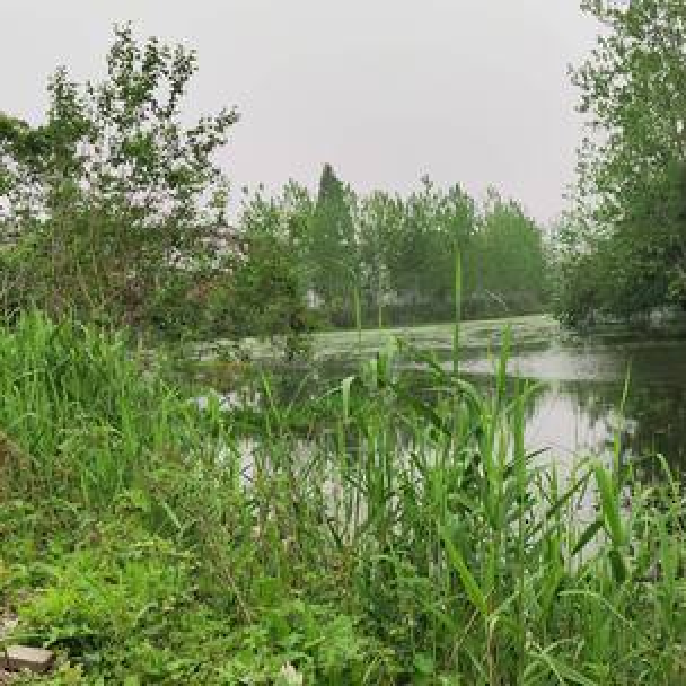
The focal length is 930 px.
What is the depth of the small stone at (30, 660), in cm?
227.9
